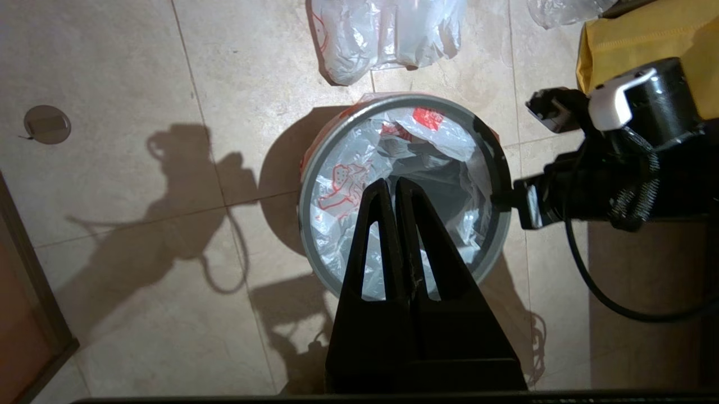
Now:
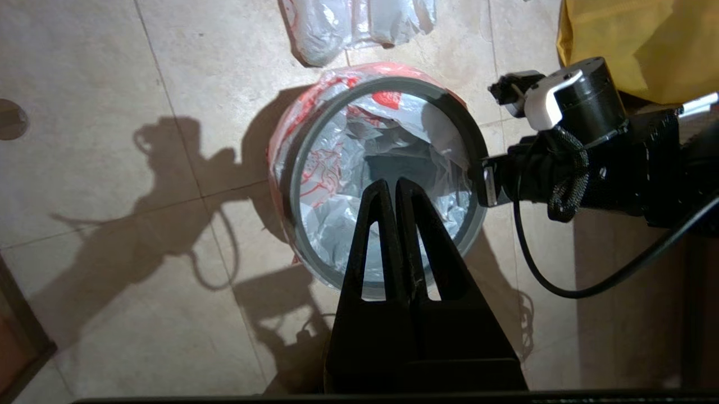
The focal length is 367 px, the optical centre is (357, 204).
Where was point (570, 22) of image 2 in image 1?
[590, 50]
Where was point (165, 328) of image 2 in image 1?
[183, 332]
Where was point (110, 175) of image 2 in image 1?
[141, 181]
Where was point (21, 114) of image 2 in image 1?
[65, 120]
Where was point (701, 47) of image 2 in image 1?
out of view
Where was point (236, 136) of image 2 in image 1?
[262, 148]
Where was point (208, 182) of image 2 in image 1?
[233, 191]
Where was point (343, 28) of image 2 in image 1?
[370, 51]
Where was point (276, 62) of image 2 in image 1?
[303, 80]
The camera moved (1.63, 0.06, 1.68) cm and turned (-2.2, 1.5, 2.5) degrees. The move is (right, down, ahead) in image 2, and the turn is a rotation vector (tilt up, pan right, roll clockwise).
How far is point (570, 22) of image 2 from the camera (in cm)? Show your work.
In image 1: (590, 50)
Lens distortion: small
Without the rotation = (590, 50) rotated by (2.2, -1.5, -2.5) degrees = (573, 26)
Shift in y = 26 - 22 = 4 px, too small to triangulate
Depth by eye ≈ 70.1 cm
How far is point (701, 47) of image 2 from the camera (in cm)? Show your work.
In image 1: out of view, so can't triangulate
Depth by eye ≈ 56.1 cm
